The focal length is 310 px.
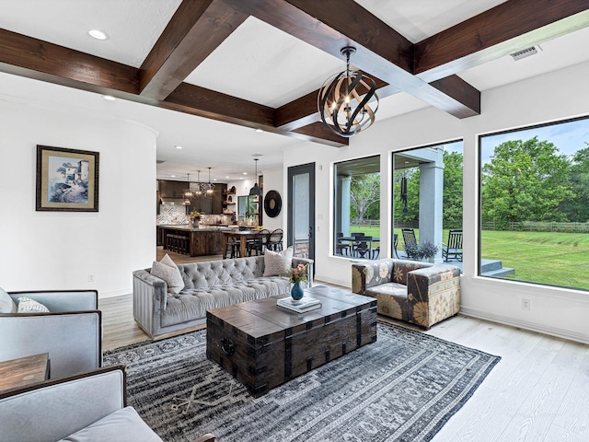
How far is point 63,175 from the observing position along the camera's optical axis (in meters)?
4.54

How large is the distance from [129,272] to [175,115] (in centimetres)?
271

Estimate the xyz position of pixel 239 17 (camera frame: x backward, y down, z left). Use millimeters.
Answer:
(-1977, -1304, 350)

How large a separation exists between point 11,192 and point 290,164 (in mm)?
4795

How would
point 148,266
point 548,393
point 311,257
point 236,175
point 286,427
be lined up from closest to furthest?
point 286,427 < point 548,393 < point 148,266 < point 311,257 < point 236,175

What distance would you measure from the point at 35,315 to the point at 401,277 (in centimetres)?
405

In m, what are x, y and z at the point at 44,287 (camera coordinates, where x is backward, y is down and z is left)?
(-4.38, 0.95, 3.54)

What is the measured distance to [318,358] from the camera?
2650 mm

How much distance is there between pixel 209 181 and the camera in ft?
42.5

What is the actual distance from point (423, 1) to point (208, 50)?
1.61 meters

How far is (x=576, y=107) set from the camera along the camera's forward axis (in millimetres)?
3324

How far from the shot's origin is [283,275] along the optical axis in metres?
4.53

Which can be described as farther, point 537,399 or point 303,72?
point 303,72

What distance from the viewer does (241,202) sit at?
42.6 feet

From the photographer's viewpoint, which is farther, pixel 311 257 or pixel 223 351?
pixel 311 257

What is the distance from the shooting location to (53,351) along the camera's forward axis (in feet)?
6.62

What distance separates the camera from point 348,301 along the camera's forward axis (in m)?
3.17

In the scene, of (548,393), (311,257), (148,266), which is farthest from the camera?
(311,257)

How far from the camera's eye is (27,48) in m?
2.63

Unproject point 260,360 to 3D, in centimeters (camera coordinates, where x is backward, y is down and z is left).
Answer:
(-226, 102, 25)

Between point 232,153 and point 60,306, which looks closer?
point 60,306

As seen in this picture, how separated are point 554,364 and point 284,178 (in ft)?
18.5

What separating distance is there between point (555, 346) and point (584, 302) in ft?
1.95
